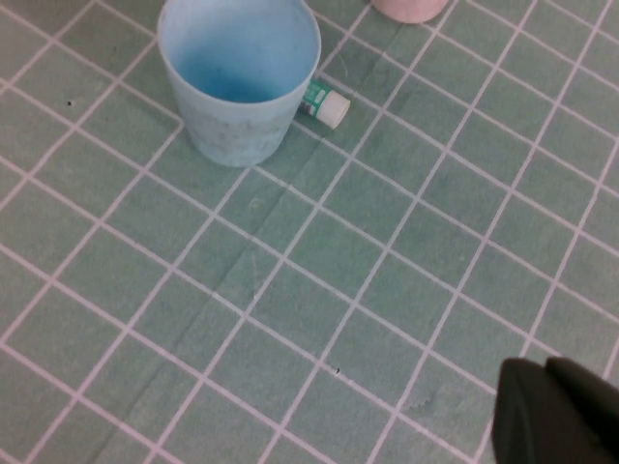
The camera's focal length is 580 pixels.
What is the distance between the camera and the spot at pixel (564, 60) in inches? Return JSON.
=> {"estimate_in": 17.2}
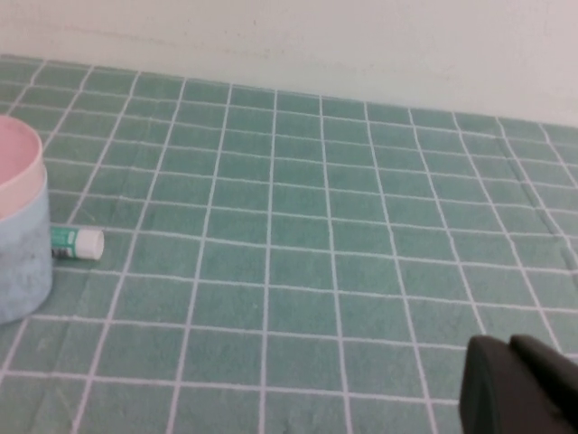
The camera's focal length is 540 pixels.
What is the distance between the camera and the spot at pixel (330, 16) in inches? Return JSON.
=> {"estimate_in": 22.0}
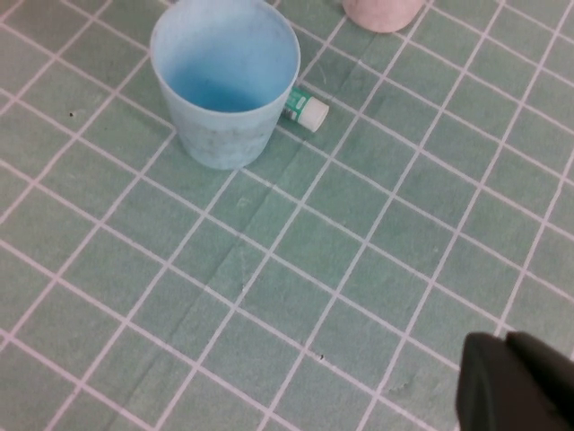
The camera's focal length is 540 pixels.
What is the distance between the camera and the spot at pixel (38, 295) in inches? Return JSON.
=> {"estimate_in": 12.9}
